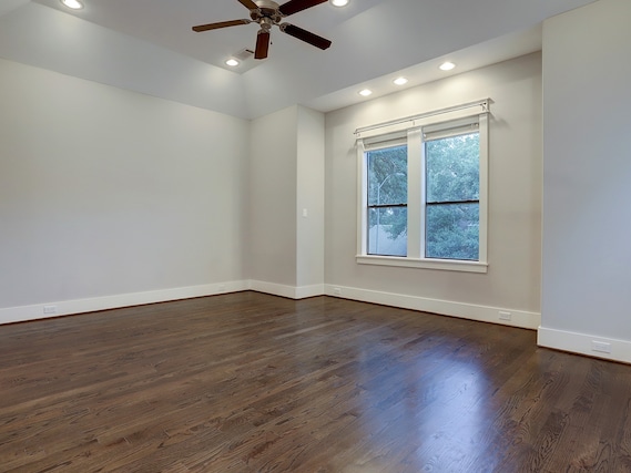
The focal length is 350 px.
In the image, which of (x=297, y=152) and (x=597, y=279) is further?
(x=297, y=152)

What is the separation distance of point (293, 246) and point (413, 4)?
341cm

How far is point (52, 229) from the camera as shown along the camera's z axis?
4.19 metres

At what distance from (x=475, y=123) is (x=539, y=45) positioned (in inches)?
36.3

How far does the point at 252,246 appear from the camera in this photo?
20.1ft

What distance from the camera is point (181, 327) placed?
3.83 m

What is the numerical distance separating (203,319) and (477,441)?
3248mm

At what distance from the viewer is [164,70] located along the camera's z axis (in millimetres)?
4720

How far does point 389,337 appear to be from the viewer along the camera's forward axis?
350 cm

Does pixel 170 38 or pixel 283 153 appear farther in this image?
pixel 283 153

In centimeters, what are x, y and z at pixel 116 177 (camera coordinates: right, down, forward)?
(-272, -80, 469)

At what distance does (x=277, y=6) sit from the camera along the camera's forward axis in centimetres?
291

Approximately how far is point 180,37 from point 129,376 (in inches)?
149

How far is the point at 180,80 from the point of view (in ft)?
16.2

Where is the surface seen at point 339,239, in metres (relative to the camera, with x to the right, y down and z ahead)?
(0.39, 0.06, 5.58)

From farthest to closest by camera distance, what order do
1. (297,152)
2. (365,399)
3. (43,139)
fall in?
(297,152), (43,139), (365,399)

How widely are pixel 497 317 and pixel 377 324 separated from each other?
1.35 meters

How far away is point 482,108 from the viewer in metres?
4.03

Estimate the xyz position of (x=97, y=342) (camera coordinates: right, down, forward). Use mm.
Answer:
(-2089, 1018, 3275)

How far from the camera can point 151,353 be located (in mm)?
3002

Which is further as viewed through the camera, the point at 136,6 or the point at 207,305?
the point at 207,305

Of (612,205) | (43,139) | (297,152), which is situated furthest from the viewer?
(297,152)

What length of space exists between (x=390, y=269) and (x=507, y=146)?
6.92 feet
